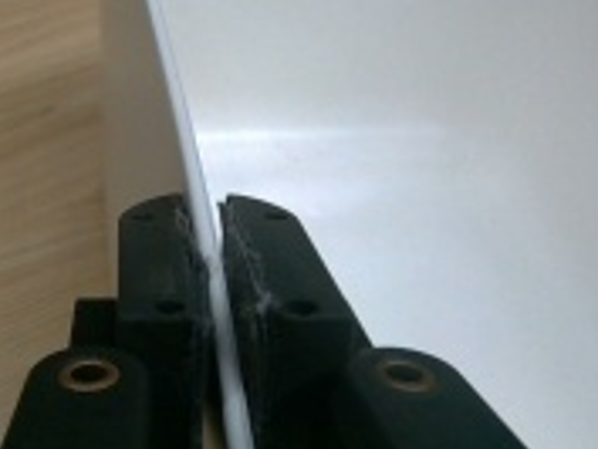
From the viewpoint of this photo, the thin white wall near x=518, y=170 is 12in away.
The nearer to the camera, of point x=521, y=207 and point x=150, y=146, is point x=150, y=146.
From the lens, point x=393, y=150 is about 13in away.
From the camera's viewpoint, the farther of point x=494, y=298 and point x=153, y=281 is point x=494, y=298.
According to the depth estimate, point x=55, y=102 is 13in from the camera.
